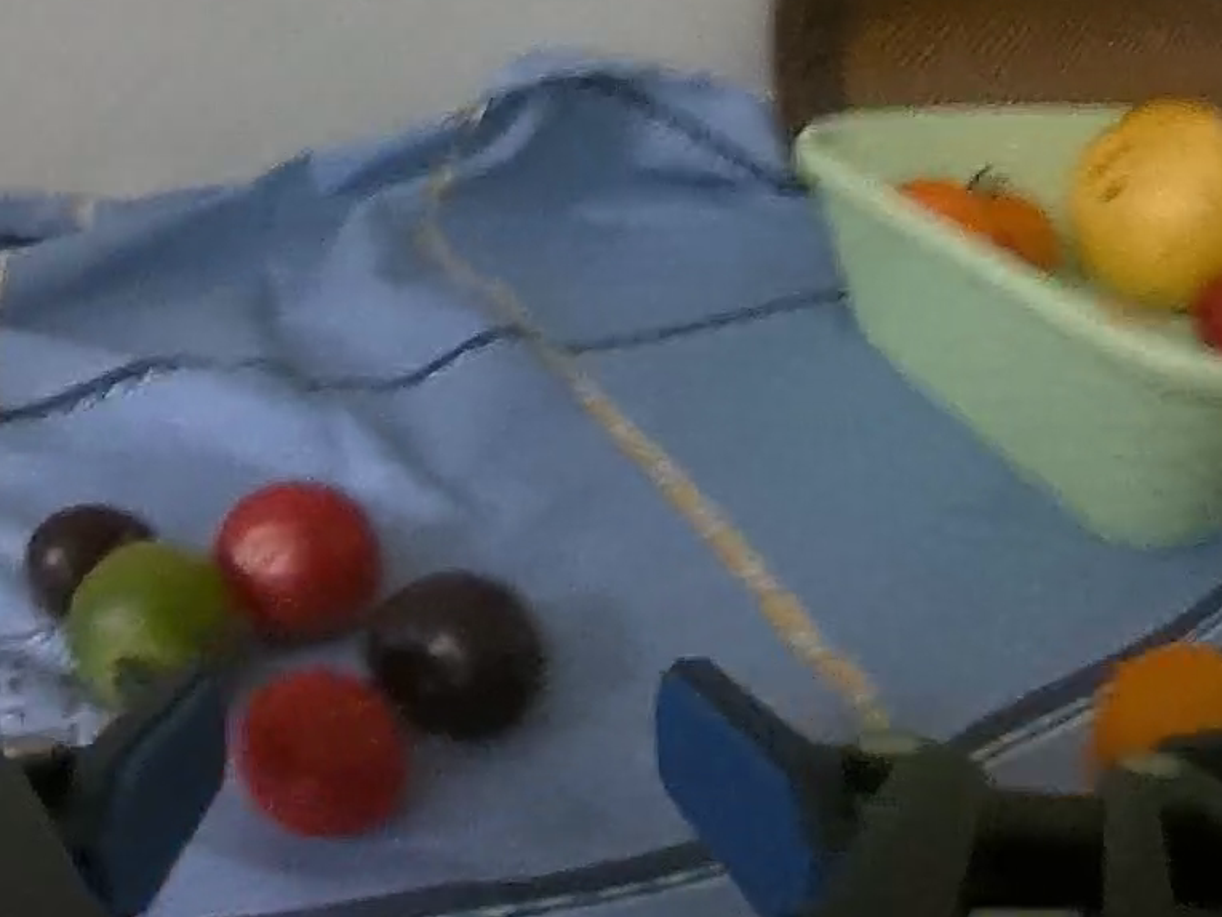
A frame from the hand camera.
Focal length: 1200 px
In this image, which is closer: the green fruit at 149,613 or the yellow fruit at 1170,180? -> The green fruit
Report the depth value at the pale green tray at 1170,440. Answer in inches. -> 8.0 in
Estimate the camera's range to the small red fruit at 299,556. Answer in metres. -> 0.197 m
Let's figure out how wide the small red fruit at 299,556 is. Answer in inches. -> 1.0 in
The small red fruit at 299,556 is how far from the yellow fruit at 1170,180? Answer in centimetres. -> 26.3 cm
